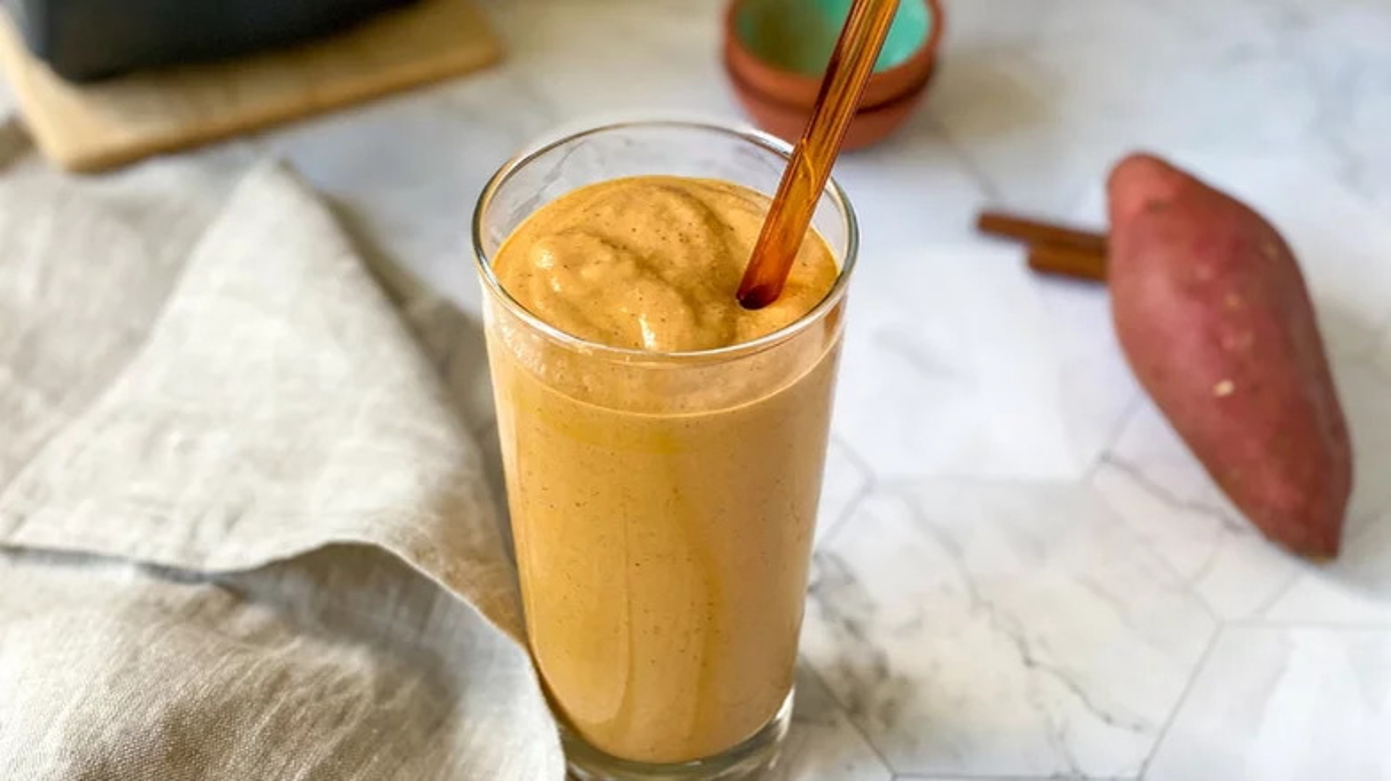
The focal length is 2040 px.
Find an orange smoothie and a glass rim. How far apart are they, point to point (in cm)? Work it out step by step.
Orange smoothie: at (664, 460), depth ≈ 39.6 cm
Glass rim: at (648, 353), depth ≈ 37.9 cm
Difference in the image plane ≈ 2.1 cm
Depth difference = 39.6 - 37.9 = 1.7 cm
Straight-line distance = sqrt(difference in the image plane^2 + depth difference^2) = sqrt(2.1^2 + 1.7^2) = 2.7 cm
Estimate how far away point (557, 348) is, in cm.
38.8
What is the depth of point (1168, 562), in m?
0.516
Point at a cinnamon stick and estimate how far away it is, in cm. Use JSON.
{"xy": [1040, 232], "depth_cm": 60.0}
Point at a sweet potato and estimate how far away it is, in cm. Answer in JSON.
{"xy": [1229, 348], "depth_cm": 52.3}
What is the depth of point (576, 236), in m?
0.402
